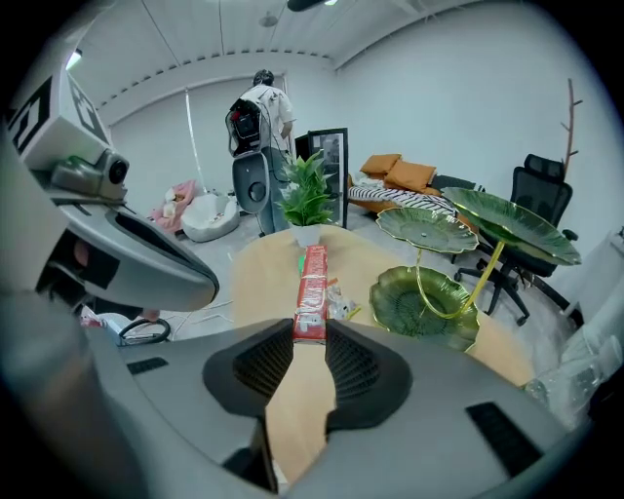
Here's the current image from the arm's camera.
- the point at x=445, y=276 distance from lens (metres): 0.30
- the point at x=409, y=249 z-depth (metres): 1.24
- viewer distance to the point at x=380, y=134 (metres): 1.75
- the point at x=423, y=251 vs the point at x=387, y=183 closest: point at x=423, y=251
